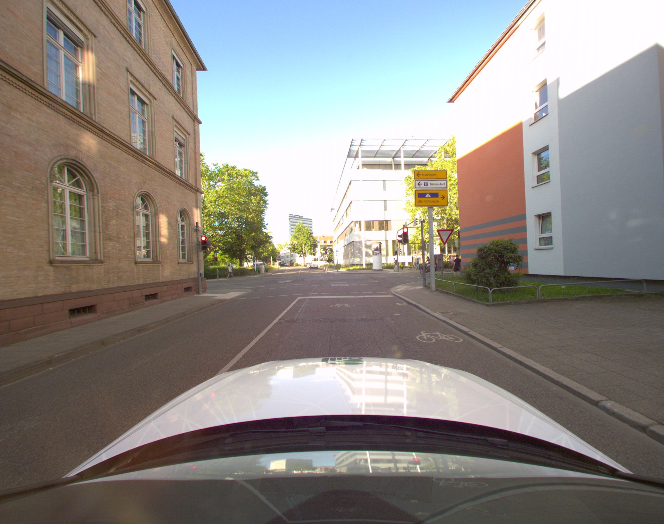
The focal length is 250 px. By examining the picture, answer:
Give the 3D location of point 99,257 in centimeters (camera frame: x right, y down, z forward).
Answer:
(-717, -15, 802)

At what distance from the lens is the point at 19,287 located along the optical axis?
5861 millimetres

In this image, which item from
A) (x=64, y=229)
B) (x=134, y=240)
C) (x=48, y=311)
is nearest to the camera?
(x=48, y=311)

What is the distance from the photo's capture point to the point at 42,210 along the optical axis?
639cm

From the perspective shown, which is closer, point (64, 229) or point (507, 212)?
point (64, 229)

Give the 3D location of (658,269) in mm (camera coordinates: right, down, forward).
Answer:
(9517, 230, 7067)

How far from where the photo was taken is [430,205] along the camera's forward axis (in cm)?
1104

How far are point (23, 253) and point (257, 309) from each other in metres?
5.65

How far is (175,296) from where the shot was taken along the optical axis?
11996mm

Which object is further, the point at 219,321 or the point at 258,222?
the point at 258,222

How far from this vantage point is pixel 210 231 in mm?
33610

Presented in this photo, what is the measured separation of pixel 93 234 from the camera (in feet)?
26.2

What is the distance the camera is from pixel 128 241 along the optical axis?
30.4 ft

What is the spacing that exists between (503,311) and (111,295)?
11.7 metres

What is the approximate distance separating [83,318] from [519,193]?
1729 cm

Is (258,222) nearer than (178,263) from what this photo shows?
No

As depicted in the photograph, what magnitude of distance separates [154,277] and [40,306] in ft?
15.2

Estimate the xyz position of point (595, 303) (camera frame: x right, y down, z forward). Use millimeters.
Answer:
(7164, 1105, 6645)

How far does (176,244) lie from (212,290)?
569cm

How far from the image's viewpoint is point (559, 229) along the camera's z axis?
998cm

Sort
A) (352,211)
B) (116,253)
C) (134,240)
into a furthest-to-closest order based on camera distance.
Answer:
(352,211) → (134,240) → (116,253)

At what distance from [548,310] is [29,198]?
12929 millimetres

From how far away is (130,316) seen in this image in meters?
8.27
